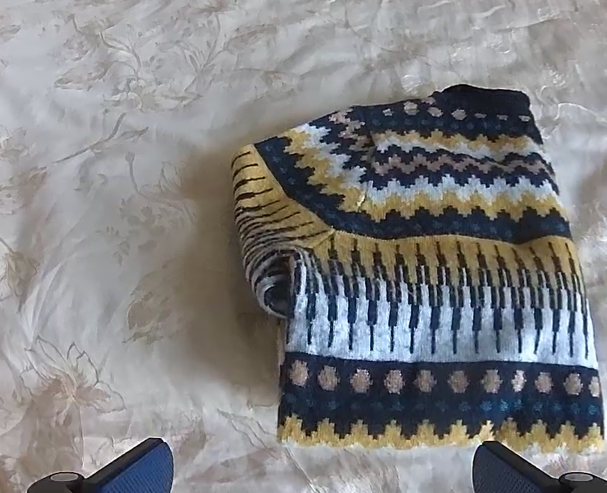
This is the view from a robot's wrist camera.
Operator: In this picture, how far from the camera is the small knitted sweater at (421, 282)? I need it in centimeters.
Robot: 27.3
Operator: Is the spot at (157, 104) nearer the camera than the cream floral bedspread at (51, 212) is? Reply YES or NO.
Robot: NO
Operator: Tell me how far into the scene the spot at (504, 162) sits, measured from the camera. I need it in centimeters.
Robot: 34.1
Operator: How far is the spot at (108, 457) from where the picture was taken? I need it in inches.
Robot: 10.7
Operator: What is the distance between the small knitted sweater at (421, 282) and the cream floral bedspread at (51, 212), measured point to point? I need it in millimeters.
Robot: 268
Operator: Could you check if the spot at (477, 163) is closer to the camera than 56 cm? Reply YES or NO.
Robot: YES
